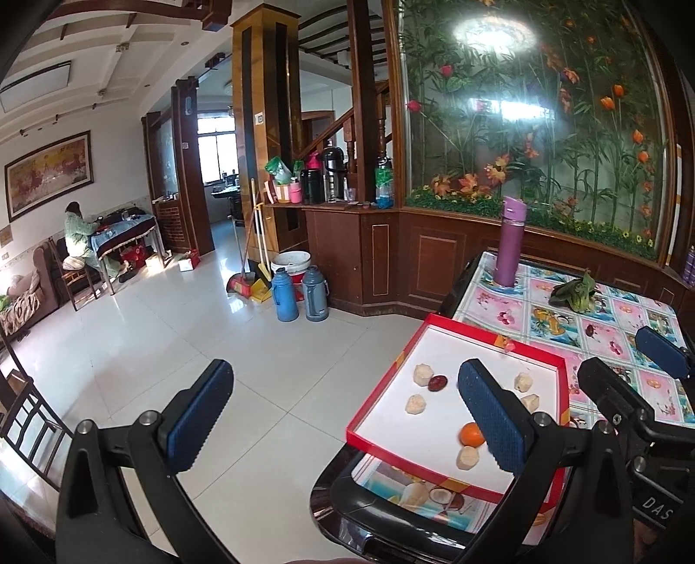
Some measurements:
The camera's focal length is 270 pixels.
[request] How much more remote from the camera is point (360, 512) than point (481, 404) in inches?
[reply] That's about 4.2 in.
[request] Distance of point (464, 296) from the lens in inches?
[reply] About 21.2 in.
[request] How far apart, point to point, are point (360, 512) and point (518, 128) in inches?
[reply] Straight line: 63.4 in.
[request] Length of the straight line joining point (366, 248) and point (359, 383) in inches?
[reply] ~31.2 in
[request] How much distance separates the camera from point (359, 383) in inches?
[reply] The camera is 50.7 in from point (359, 383).
[request] Can you see whether point (366, 248) or point (283, 229) is farther from the camera?
[reply] It would be point (283, 229).
